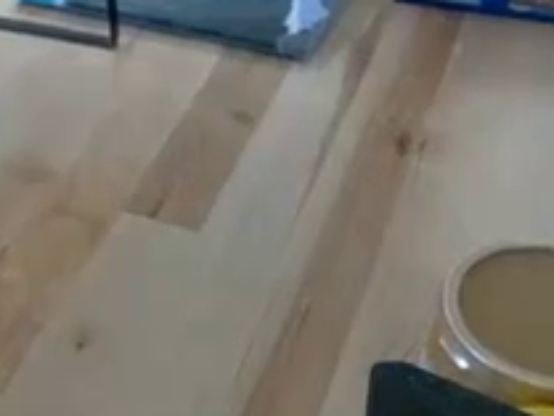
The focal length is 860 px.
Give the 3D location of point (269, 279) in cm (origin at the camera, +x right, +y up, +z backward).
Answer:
(-0.5, -3.5, -43.0)

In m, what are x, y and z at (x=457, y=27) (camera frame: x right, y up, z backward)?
(0.110, 0.114, -0.597)

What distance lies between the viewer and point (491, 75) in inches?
22.10

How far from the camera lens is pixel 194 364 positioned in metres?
0.390

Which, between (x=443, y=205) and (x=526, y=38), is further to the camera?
(x=526, y=38)

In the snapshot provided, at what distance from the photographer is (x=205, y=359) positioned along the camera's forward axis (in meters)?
0.392

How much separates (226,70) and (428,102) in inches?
4.77

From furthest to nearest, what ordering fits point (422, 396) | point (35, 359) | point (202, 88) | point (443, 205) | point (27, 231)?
point (202, 88), point (443, 205), point (27, 231), point (35, 359), point (422, 396)

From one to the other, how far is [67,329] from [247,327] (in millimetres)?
85

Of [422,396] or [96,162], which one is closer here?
[422,396]

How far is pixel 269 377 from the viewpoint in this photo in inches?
15.27

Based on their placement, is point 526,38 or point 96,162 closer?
point 96,162

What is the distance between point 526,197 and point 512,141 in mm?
44

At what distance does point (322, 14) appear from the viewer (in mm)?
587

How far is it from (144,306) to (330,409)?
10.0cm

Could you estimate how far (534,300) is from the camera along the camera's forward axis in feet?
0.937

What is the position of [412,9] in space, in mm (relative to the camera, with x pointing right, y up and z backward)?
(84, 131, -611)

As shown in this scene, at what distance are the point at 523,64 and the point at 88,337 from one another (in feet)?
1.061

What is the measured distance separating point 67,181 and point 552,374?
29.1cm

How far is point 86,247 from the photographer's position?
437 millimetres

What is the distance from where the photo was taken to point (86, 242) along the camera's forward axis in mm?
440

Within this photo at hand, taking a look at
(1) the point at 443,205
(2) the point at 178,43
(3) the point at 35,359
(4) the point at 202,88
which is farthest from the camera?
(2) the point at 178,43

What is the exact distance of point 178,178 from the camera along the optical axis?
480 millimetres
